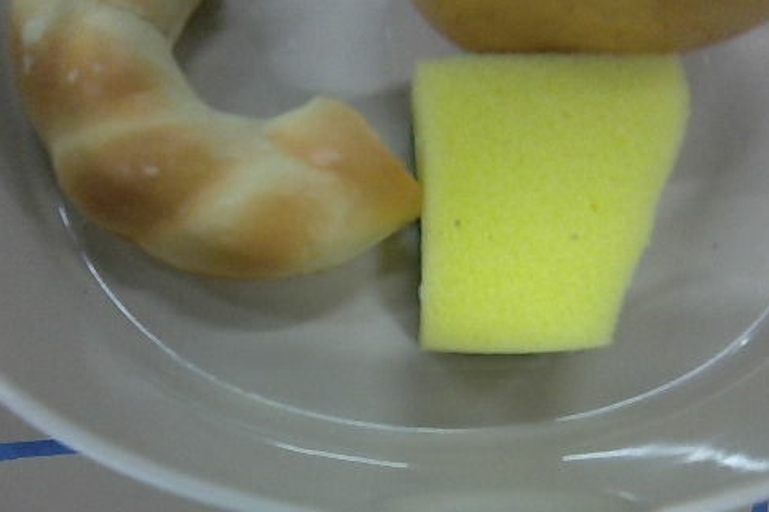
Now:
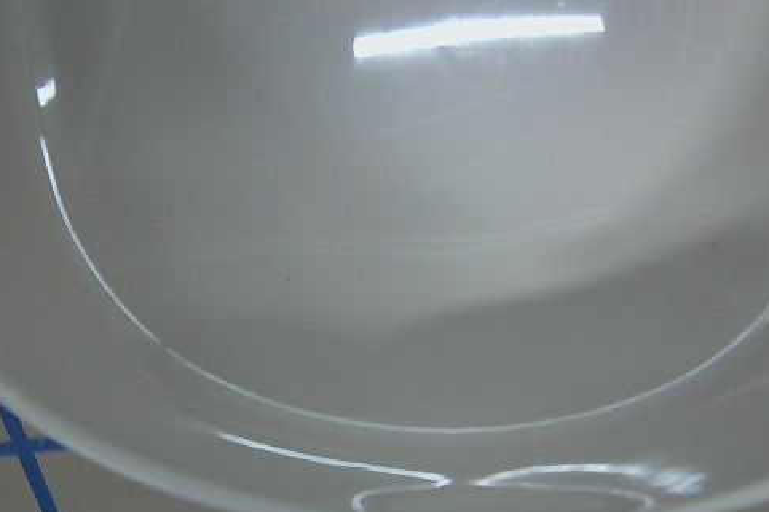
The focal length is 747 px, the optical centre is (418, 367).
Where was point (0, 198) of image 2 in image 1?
out of view
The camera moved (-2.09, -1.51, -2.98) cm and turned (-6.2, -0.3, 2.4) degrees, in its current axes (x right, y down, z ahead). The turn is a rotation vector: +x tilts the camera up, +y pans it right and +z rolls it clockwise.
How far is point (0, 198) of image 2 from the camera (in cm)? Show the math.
In image 1: out of view, so can't triangulate
Estimated depth ≈ 16.4 cm
